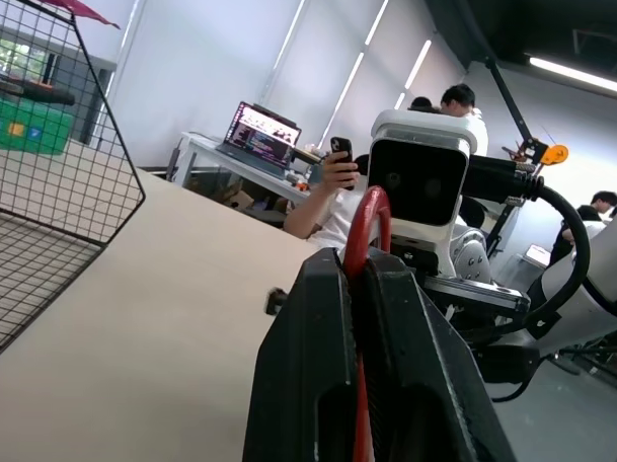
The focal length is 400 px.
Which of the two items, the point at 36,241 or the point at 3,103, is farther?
the point at 3,103

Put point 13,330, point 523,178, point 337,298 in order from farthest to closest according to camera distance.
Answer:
point 13,330 > point 523,178 > point 337,298

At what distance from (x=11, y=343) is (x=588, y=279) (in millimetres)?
404

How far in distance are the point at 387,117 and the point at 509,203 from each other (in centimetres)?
6.5

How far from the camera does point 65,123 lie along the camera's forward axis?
60.5 cm

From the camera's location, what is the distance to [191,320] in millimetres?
369

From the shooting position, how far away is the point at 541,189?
0.166 meters

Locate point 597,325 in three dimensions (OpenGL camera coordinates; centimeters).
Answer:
(20.9, -6.9, -28.5)

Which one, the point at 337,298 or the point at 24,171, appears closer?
the point at 337,298

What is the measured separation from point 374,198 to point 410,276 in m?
0.028

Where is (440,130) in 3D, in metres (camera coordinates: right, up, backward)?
(0.055, 0.042, -0.165)

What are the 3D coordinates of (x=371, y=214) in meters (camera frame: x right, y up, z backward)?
(0.015, 0.004, -0.093)

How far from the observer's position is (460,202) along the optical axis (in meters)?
0.187

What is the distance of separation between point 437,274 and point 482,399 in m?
0.122

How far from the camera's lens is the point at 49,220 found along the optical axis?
431 millimetres

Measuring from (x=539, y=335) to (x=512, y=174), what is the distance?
0.196 m

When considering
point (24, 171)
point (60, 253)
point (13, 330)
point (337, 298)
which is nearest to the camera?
point (337, 298)

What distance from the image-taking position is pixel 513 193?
168 mm

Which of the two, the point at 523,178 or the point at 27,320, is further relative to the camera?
the point at 27,320

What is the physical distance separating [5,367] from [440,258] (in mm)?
262

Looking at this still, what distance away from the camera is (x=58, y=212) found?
0.456 meters

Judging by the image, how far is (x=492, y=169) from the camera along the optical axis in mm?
167

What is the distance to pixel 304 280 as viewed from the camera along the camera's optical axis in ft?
0.247
